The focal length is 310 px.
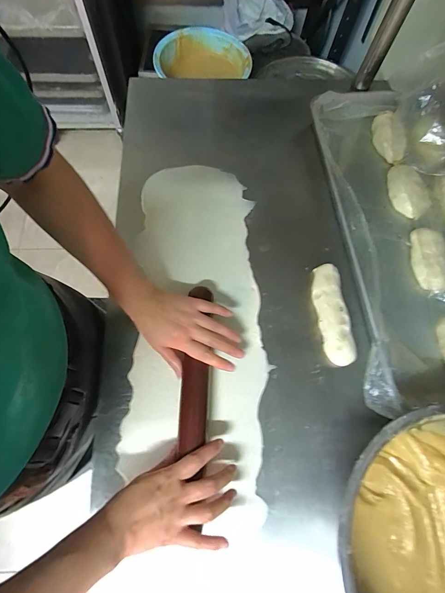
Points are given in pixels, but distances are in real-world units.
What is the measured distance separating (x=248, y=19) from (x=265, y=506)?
1992mm

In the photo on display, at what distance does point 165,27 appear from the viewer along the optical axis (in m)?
1.622

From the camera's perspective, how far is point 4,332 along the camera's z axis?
0.209 meters

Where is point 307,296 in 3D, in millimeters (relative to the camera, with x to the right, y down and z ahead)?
(141, -1, 518)

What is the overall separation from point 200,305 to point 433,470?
377 millimetres

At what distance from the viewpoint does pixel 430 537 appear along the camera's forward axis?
0.419 meters

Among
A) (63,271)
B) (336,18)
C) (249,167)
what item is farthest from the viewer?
(336,18)

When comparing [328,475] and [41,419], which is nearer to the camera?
[41,419]

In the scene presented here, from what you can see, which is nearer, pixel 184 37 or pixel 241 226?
pixel 241 226

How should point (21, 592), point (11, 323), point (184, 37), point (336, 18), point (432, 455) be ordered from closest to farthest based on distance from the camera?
point (11, 323) < point (21, 592) < point (432, 455) < point (184, 37) < point (336, 18)

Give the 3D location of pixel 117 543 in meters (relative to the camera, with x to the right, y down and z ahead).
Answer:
(-0.111, 0.259, 0.335)

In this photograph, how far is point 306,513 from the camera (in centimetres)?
42.4

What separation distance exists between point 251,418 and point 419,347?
11.41 inches

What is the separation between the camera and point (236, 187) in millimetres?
576

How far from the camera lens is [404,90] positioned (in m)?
0.588

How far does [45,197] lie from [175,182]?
278 millimetres

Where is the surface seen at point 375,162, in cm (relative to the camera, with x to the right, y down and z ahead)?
(30.5, -26.8, 61.4)

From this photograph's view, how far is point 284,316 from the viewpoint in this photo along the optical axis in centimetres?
50.8

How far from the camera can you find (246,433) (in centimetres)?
45.4

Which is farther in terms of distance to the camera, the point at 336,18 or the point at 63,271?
the point at 336,18

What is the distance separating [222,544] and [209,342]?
0.759 ft

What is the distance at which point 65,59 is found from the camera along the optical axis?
4.130ft

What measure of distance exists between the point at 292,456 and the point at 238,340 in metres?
0.178
